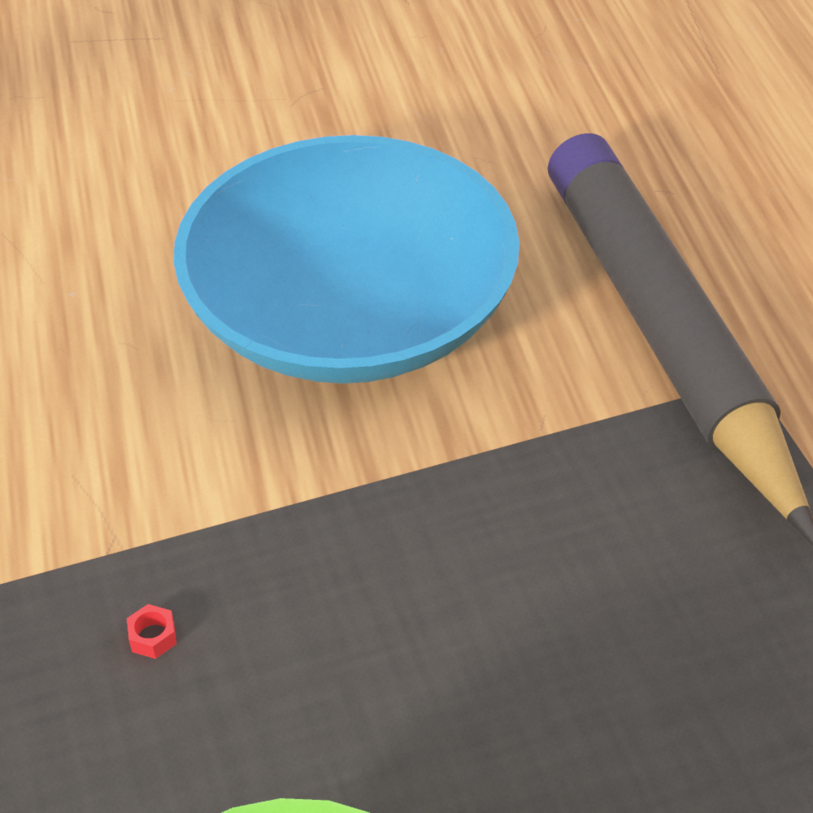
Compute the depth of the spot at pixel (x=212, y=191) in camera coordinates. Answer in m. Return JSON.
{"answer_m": 0.394}
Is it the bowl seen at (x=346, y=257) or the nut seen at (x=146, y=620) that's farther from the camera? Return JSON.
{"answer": "bowl"}
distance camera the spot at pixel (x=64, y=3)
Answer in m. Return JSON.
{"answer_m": 0.495}
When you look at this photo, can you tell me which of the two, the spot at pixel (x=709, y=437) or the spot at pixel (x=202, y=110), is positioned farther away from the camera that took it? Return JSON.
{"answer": "spot at pixel (x=202, y=110)"}
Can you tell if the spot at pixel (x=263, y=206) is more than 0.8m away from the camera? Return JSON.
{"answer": false}
